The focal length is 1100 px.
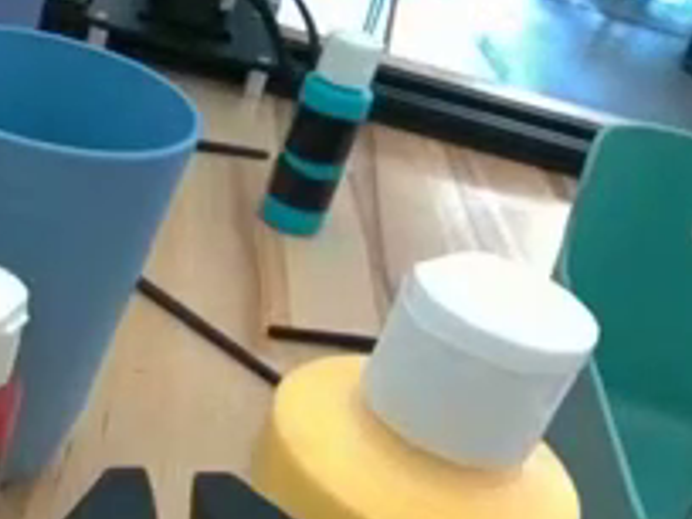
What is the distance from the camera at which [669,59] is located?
5449 millimetres

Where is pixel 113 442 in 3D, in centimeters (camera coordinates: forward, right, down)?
(36.5, -7.9, 6.2)

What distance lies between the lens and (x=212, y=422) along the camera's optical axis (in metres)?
0.396

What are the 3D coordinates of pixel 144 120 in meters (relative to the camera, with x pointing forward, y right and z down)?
(0.324, -0.060, -0.041)

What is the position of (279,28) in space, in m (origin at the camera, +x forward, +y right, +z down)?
(0.750, -0.047, -0.152)

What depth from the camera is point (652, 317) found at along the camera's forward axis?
493mm

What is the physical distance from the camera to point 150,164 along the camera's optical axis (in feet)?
0.893

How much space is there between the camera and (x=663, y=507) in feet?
1.489

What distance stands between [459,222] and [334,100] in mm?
146

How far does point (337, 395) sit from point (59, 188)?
0.122 m

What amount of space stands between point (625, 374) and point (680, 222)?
0.068 metres

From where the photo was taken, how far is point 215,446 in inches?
15.14

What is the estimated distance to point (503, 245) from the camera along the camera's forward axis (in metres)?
0.644

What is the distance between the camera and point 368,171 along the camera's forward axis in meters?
0.678

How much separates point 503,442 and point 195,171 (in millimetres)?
452

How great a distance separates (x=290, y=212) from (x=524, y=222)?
18.1cm

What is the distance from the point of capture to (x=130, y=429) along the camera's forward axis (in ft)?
1.228
